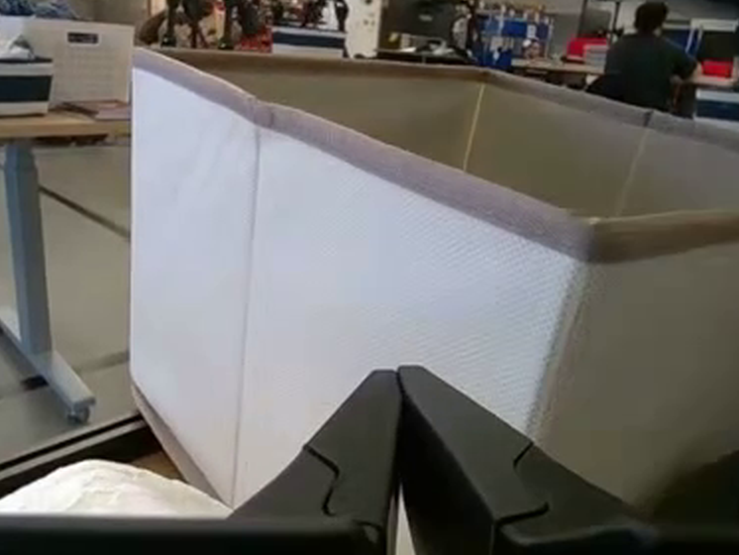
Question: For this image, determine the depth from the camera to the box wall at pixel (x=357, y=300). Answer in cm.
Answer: Estimated at 21.5 cm.

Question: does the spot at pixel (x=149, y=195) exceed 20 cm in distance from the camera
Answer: yes

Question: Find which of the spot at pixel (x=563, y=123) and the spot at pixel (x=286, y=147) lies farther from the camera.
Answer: The spot at pixel (x=563, y=123) is the farther one.

